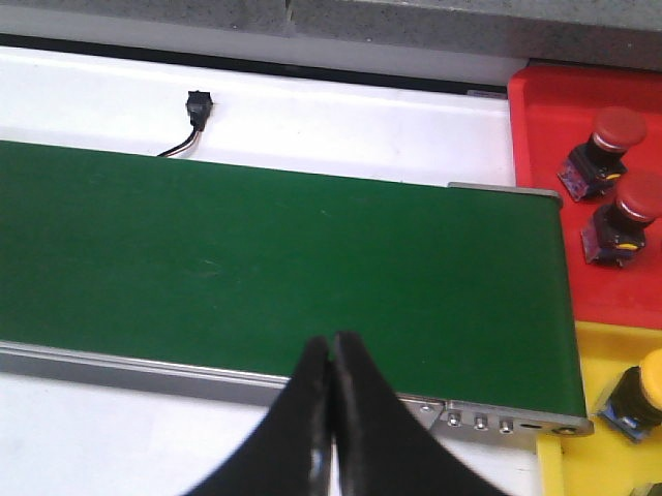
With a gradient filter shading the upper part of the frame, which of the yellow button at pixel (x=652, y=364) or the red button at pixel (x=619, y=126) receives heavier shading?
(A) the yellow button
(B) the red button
B

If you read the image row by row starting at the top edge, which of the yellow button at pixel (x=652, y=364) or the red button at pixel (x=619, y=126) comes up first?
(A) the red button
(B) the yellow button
A

